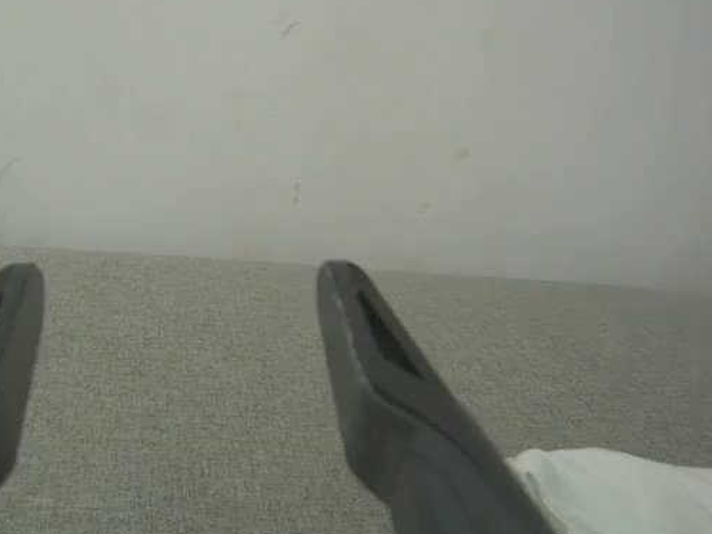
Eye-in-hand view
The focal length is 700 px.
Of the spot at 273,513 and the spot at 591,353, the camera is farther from the spot at 591,353.
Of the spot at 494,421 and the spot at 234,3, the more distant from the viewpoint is the spot at 234,3.
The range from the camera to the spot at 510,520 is 7.0 cm.
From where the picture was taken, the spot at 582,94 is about 56.9 cm away.
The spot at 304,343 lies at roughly 35.5 cm from the camera.
